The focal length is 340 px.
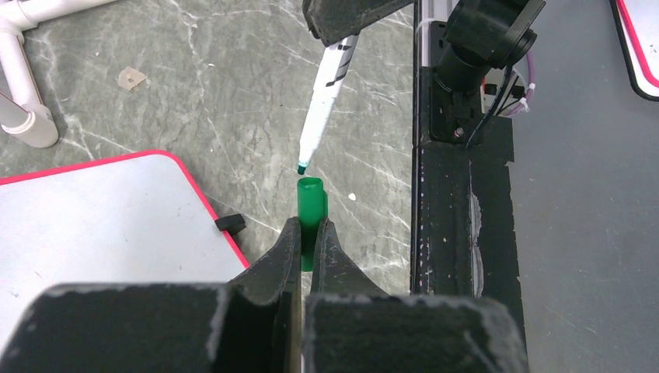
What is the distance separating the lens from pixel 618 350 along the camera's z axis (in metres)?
0.362

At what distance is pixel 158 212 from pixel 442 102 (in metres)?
0.368

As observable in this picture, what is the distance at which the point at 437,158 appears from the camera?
0.427m

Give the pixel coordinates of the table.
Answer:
[194, 78]

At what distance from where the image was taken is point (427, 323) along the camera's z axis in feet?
0.108

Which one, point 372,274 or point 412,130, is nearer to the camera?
point 372,274

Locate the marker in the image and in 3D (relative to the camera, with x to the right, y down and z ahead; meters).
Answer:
(322,109), at (-0.002, -0.029, 0.123)

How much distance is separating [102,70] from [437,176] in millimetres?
458

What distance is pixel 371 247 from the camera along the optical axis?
1.264ft

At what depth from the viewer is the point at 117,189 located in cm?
31.7

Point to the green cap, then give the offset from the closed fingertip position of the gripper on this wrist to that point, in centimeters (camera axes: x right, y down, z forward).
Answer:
[312,203], offset (-0.1, -1.1, -1.1)

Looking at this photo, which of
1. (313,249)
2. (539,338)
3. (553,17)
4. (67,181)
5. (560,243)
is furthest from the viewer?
(553,17)

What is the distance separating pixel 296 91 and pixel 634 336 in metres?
0.489

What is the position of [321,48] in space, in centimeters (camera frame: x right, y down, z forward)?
(-1.0, -19.9, 47.6)

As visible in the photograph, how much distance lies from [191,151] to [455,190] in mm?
328

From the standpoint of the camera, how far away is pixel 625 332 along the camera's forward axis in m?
0.369

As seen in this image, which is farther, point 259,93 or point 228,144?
point 259,93

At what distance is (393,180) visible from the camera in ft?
1.362

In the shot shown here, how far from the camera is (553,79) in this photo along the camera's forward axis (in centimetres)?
48.2

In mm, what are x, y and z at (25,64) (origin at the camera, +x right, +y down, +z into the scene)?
(-377, -155, 413)
